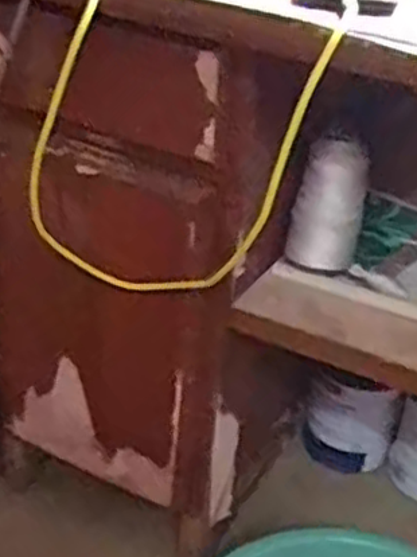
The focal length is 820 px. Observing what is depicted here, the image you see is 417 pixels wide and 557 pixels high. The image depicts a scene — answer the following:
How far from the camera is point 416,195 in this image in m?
0.797

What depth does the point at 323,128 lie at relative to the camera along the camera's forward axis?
2.494ft

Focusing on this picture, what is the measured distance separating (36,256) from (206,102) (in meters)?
0.260

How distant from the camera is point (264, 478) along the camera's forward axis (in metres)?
1.105

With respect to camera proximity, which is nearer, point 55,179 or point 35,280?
point 55,179

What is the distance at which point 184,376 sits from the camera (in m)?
0.829

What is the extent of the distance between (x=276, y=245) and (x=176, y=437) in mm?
231

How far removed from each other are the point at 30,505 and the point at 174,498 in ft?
0.894

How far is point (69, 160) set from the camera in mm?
762

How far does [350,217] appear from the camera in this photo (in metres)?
0.806

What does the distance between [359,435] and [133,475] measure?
346mm

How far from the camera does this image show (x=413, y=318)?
0.757 metres

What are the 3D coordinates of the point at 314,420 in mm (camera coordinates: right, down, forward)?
(142, 192, 1091)

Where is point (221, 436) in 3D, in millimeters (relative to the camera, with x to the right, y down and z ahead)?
(14, 173, 881)

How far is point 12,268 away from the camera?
86.5 cm

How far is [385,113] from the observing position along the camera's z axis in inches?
29.74

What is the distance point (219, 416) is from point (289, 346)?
133 millimetres

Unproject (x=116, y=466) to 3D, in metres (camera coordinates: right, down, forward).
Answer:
(-0.104, 0.213, 0.916)

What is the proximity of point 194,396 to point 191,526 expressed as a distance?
17.6 centimetres
